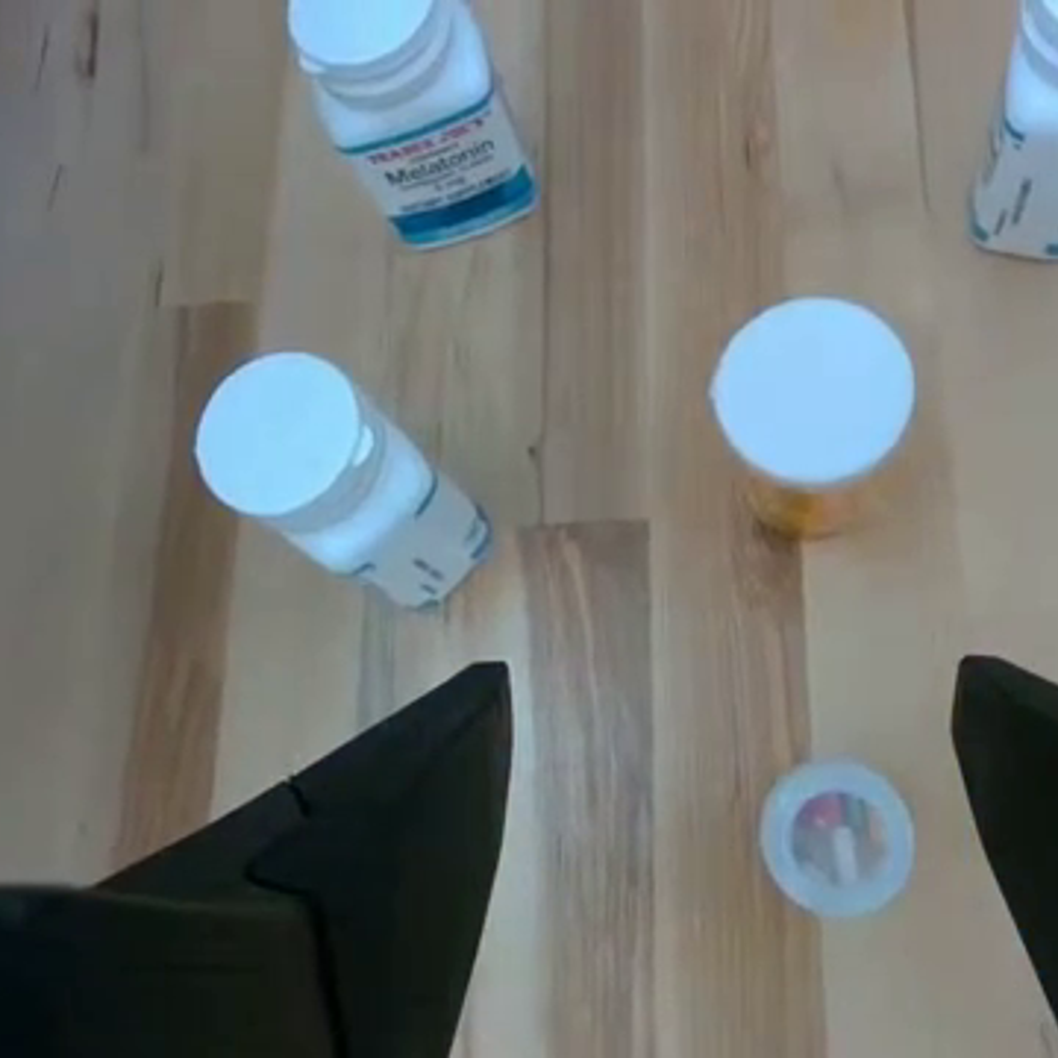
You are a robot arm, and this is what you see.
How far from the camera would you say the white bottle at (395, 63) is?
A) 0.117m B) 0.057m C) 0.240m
C

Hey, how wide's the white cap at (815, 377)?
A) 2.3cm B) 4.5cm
B

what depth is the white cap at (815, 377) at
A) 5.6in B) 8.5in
B

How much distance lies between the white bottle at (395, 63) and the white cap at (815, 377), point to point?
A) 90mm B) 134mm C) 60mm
B

